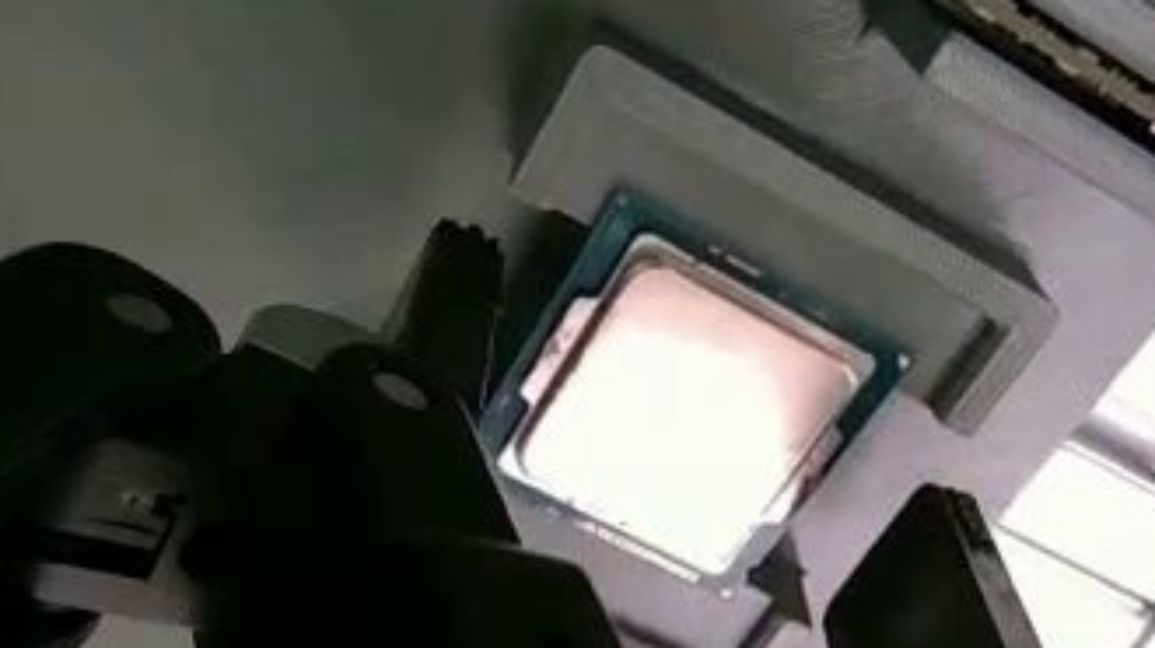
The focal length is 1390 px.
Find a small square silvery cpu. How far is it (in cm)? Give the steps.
Pixel: (680, 397)
Edges: (542, 320), (812, 483)
Size in the image = sqrt((812 - 542)^2 + (483 - 320)^2) = 315 px
True size ≈ 3.6 cm
Distance = focal length * true size / size in the image = 1390 * 3.6 / 315 = 15.9 cm
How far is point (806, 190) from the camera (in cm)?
14.0
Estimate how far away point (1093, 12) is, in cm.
11.9
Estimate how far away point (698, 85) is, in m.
0.145
